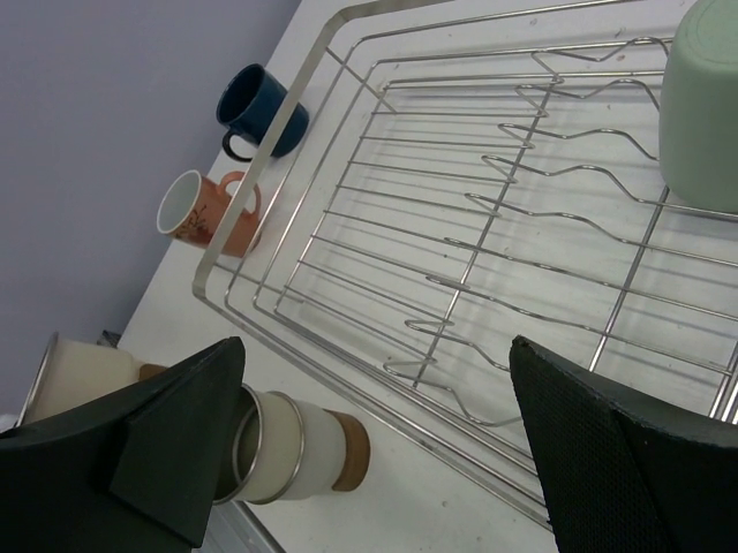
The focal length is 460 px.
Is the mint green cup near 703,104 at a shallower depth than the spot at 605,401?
no

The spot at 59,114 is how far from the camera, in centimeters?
60.4 cm

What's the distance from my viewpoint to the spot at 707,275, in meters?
0.271 m

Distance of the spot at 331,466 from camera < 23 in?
yes

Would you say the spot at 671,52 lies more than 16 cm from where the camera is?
yes

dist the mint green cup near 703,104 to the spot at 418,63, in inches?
14.3 in

